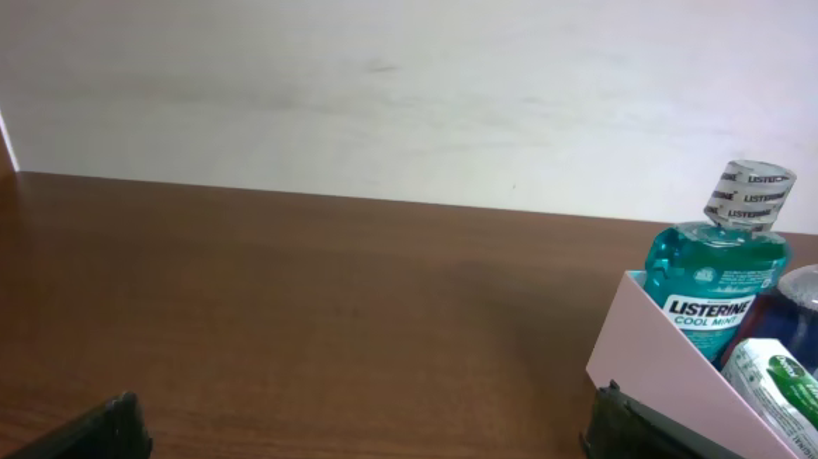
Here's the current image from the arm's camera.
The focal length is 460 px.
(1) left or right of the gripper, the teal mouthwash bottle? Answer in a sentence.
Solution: To line up with the teal mouthwash bottle, the gripper must shift right.
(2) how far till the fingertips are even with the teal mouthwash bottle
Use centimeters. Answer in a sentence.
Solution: In the pointing direction, the distance still to close between the jaws and the teal mouthwash bottle is 16.5 cm.
